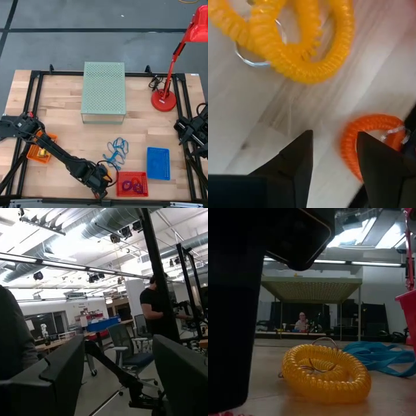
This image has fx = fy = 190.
Give me the in-plane correction for aiming the gripper at the smaller orange coil at x=350, y=142. (in centimetres)
Answer:
Right: 1.3 cm, down: 0.9 cm
hmm, the yellow coil at x=297, y=34... left of my hand or right?
Answer:
Left
Compute the distance along the gripper's forward axis from the finger tips to the smaller orange coil at x=350, y=142. (in centimetres)
Answer:
1.1 cm
How far does the arm still need to advance before the fingertips are even with the yellow coil at x=297, y=34? (in centimetres)
Answer:
1.2 cm
The yellow coil at x=297, y=34: how far above or below the gripper axis, as the wrist camera sees it? (in centimetres)
Answer:
Up: 5.7 cm
